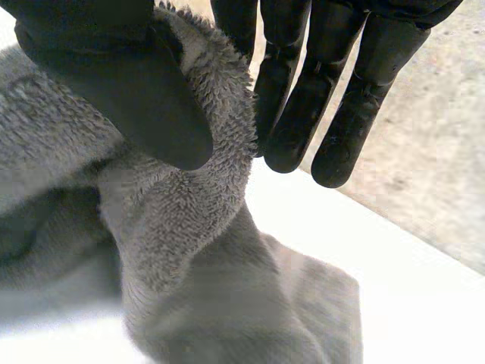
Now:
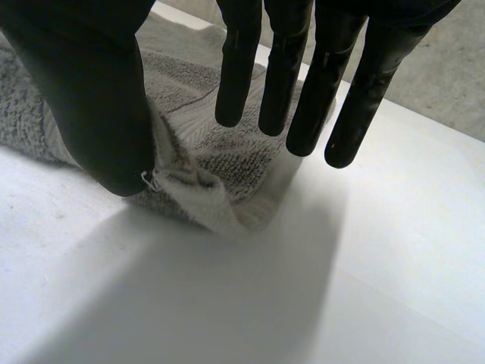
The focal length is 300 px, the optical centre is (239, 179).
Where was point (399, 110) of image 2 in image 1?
out of view
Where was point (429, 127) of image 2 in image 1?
out of view
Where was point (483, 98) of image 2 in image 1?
out of view
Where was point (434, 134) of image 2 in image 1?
out of view
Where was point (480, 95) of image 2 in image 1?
out of view
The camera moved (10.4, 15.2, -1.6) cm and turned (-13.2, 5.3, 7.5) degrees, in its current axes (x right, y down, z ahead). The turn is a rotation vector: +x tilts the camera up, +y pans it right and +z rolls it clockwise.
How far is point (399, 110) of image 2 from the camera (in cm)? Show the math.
Match in image 1: out of view, so can't triangulate
Depth by eye ≈ 52.5 cm
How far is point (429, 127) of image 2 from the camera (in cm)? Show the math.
Match in image 1: out of view, so can't triangulate
Depth by eye ≈ 50.3 cm
